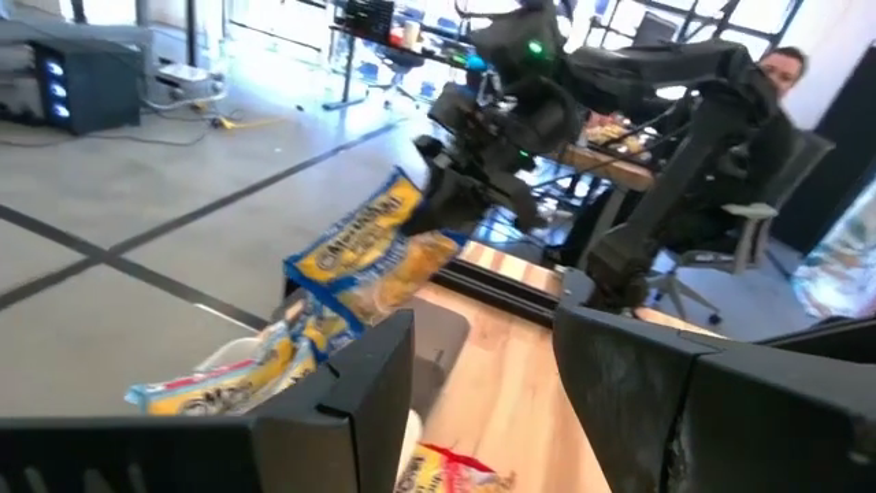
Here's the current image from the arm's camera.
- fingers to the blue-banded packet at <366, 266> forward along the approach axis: 29 centimeters
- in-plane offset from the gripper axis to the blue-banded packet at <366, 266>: left: 8 centimeters, down: 10 centimeters
